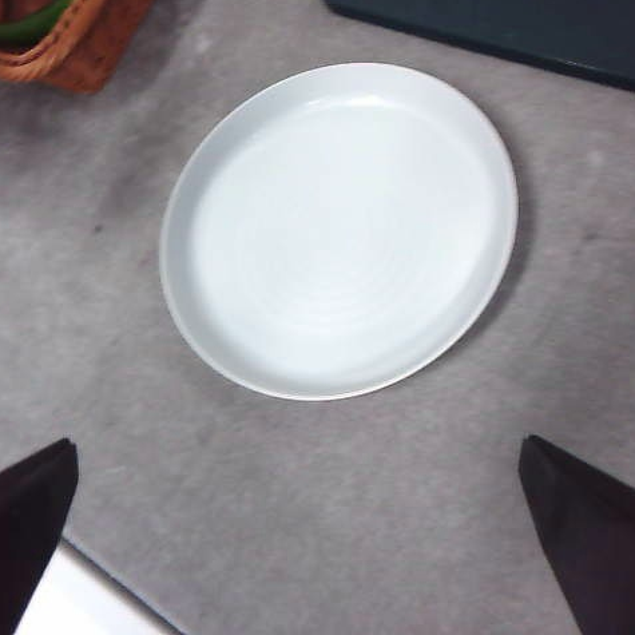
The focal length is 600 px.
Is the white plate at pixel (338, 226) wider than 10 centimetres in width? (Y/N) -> Y
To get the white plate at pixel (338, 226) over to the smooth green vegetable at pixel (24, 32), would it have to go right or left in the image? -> left
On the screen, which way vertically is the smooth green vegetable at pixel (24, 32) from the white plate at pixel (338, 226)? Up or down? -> up
